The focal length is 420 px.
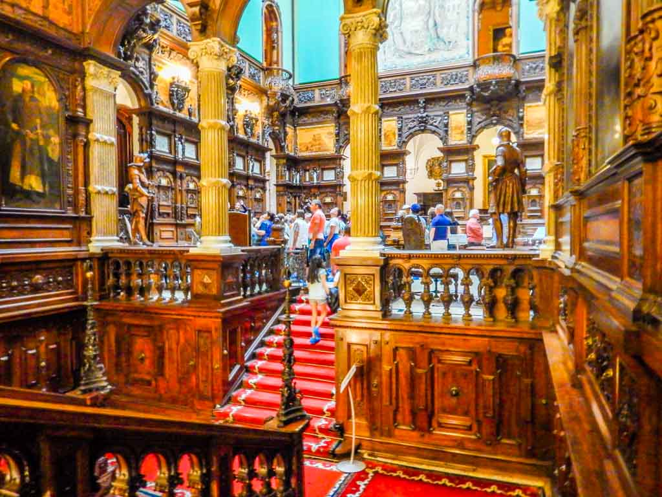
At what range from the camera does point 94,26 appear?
22.1 feet

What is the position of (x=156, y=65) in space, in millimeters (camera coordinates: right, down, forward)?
(-4316, -4524, 10352)

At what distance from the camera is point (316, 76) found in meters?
17.0

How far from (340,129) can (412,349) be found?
43.0 feet

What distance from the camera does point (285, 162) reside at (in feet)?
54.0

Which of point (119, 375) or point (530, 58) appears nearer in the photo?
point (119, 375)

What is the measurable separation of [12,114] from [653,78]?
7244 mm

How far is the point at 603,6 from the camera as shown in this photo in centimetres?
240

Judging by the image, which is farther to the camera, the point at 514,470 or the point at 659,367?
the point at 514,470

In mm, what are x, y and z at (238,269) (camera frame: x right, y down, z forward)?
(-1398, 317, 6297)

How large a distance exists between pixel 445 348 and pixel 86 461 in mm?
4064

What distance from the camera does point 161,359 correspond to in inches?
243

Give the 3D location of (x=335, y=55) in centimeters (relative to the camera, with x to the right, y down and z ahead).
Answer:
(20, -779, 1688)

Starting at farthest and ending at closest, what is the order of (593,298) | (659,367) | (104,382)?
(104,382) → (593,298) → (659,367)

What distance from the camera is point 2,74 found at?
18.7ft

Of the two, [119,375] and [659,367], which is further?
[119,375]

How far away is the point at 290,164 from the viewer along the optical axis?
55.0ft

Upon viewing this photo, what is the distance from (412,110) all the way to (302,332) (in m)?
11.5

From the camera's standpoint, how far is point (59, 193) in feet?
21.2

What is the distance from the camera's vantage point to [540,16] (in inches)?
194

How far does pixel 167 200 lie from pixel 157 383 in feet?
18.9

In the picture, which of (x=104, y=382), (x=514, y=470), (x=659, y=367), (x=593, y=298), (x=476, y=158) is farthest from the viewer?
(x=476, y=158)

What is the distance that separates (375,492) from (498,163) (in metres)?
3.93
